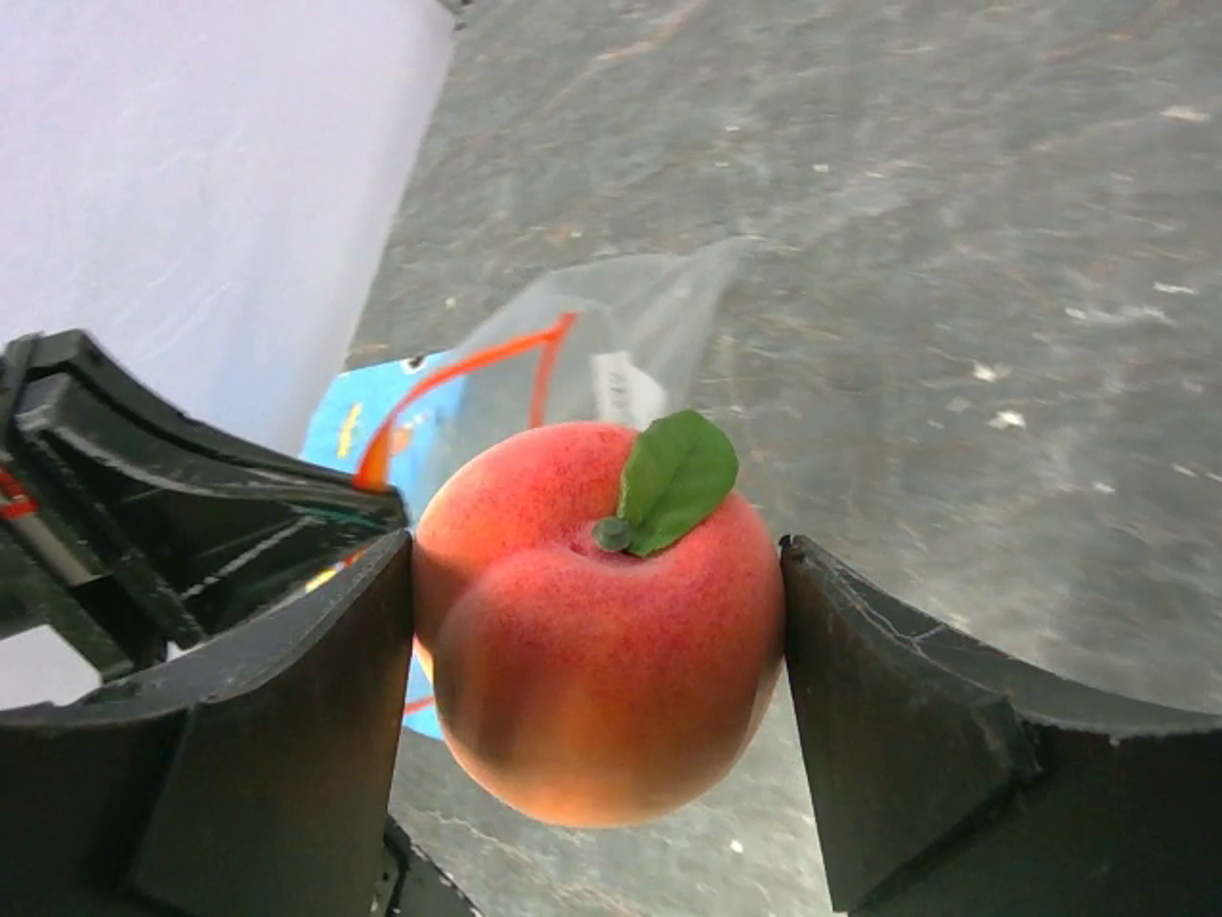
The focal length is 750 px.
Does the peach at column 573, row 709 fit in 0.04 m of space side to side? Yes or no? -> No
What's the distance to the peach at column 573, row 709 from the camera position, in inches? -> 4.5 in
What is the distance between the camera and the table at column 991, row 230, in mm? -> 344 mm
